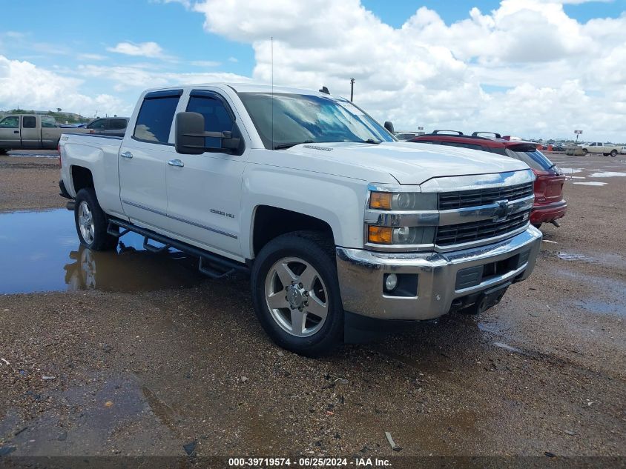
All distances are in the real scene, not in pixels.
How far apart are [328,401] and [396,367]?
74 centimetres

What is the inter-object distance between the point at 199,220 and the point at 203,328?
940 mm

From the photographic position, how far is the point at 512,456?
114 inches

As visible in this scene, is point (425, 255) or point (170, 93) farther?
point (170, 93)

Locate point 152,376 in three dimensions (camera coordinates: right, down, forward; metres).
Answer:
(-1.09, 0.97, 3.62)

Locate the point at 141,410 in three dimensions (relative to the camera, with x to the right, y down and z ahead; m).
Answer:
(-1.03, 1.06, 3.19)

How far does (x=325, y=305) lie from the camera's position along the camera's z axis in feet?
12.0

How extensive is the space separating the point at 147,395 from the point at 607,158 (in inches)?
2455

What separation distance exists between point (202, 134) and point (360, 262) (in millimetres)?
1667

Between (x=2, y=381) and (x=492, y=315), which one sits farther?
(x=492, y=315)

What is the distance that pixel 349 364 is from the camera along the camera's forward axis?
155 inches

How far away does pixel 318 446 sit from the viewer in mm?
2910

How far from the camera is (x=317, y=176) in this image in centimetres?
360

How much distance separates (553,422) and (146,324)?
3163 millimetres

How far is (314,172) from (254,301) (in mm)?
1171

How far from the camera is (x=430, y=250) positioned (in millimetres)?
3390

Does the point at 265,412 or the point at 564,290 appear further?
the point at 564,290

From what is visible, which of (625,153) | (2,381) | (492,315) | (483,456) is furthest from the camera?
(625,153)

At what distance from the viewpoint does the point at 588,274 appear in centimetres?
667

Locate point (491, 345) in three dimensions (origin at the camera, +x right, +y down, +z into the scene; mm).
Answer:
(1462, 912, 4366)

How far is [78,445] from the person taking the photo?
283 cm

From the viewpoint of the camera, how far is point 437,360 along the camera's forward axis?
4.05 meters

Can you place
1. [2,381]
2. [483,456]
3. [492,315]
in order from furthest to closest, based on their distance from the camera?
[492,315] > [2,381] > [483,456]
